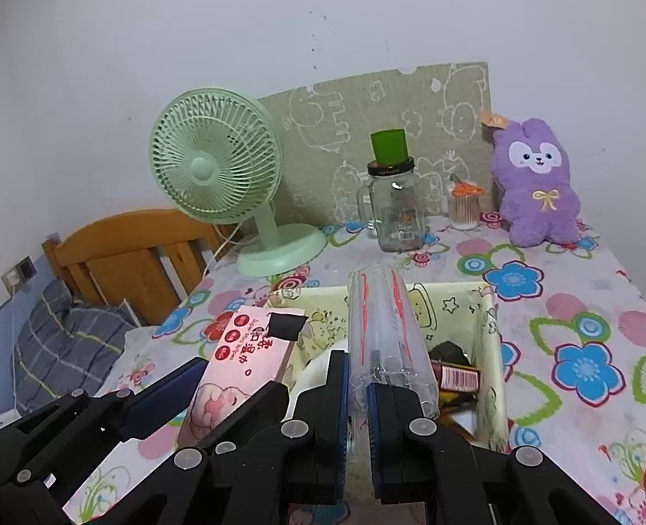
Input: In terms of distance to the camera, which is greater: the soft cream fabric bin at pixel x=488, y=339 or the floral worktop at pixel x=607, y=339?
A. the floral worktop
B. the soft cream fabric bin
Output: A
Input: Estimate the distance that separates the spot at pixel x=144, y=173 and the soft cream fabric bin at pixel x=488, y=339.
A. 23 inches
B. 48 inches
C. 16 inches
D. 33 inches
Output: D
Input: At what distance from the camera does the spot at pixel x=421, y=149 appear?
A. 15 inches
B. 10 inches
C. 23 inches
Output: C
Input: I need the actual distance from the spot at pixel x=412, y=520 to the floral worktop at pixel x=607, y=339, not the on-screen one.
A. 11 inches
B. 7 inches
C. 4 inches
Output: A
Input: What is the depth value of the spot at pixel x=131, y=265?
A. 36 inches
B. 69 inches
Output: A
